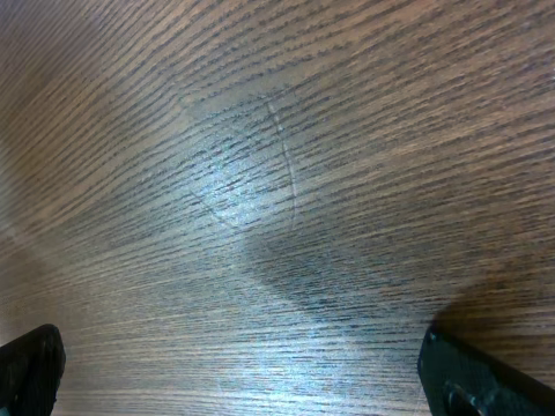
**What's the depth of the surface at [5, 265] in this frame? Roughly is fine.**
8 inches or so.

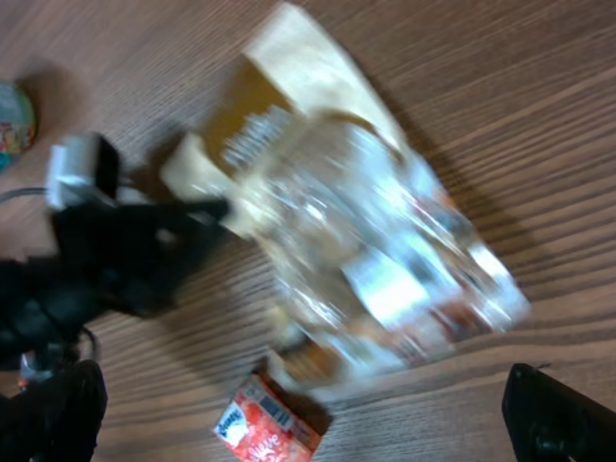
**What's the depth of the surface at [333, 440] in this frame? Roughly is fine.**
12 inches or so.

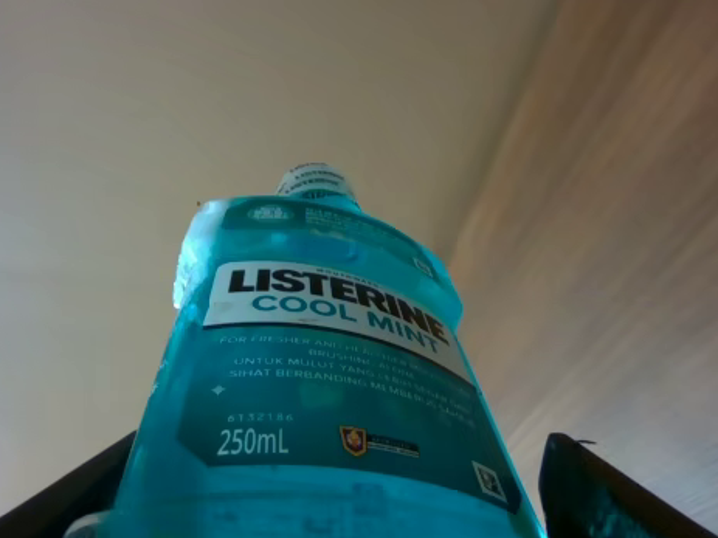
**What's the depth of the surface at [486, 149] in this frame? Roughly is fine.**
21 inches or so.

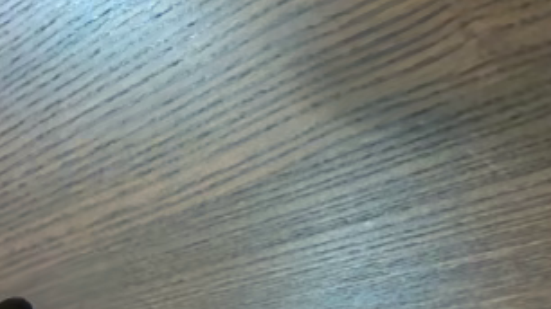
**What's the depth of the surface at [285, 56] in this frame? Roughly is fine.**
5 inches or so.

